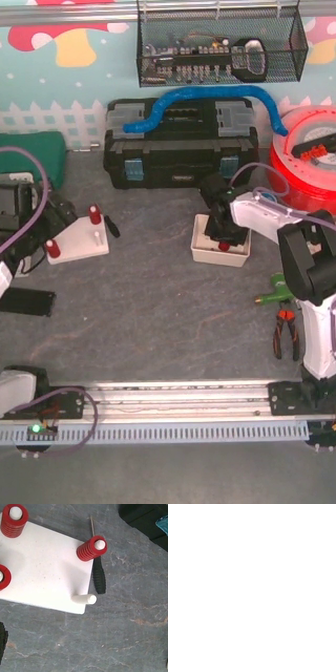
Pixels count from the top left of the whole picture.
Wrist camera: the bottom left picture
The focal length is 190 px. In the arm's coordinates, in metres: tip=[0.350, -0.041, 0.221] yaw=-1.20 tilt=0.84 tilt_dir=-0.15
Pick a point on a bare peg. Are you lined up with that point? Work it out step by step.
Bare peg: at (85, 598)
Spot straight below the gripper: (29, 628)
Offset right in the picture ≈ 0.062 m
Offset up in the picture ≈ 0.040 m
Picture right, in the arm's axes = (cos(yaw), sin(yaw)) = (cos(-1.20), sin(-1.20)) = (0.362, -0.932)
Picture up, in the arm's axes = (-sin(yaw), cos(yaw)) = (0.932, 0.362)
Move = offset right · picture right + offset up · picture up = 0.062 · (0.362, -0.932) + 0.040 · (0.932, 0.362) = (0.060, -0.043) m
New position = tip + move = (0.350, -0.041) + (0.060, -0.043) = (0.410, -0.084) m
Length of the move = √(0.060² + (-0.043)²) = 0.074 m
Lined up (within 0.02 m)? 0.074 ≥ 0.02, so no
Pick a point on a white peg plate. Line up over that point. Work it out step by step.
White peg plate: at (38, 570)
Spot straight below the gripper: (29, 628)
Offset right in the picture ≈ 0.004 m
Offset up in the picture ≈ 0.084 m
Picture right, in the arm's axes = (cos(yaw), sin(yaw)) = (cos(-1.20), sin(-1.20)) = (0.362, -0.932)
Picture up, in the arm's axes = (-sin(yaw), cos(yaw)) = (0.932, 0.362)
Move = offset right · picture right + offset up · picture up = 0.004 · (0.362, -0.932) + 0.084 · (0.932, 0.362) = (0.080, 0.027) m
New position = tip + move = (0.350, -0.041) + (0.080, 0.027) = (0.430, -0.014) m
Length of the move = √(0.080² + 0.027²) = 0.084 m
Lined up before moving (within 0.02 m)? 0.084 ≥ 0.02, so no
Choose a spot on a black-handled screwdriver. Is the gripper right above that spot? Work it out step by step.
Black-handled screwdriver: at (98, 579)
Spot straight below the gripper: (29, 628)
Offset right in the picture ≈ 0.110 m
Offset up in the picture ≈ 0.083 m
Picture right, in the arm's axes = (cos(yaw), sin(yaw)) = (cos(-1.20), sin(-1.20)) = (0.362, -0.932)
Picture up, in the arm's axes = (-sin(yaw), cos(yaw)) = (0.932, 0.362)
Move = offset right · picture right + offset up · picture up = 0.110 · (0.362, -0.932) + 0.083 · (0.932, 0.362) = (0.117, -0.072) m
New position = tip + move = (0.350, -0.041) + (0.117, -0.072) = (0.467, -0.113) m
Length of the move = √(0.117² + (-0.072)²) = 0.137 m
Lined up (within 0.02 m)? 0.137 ≥ 0.02, so no
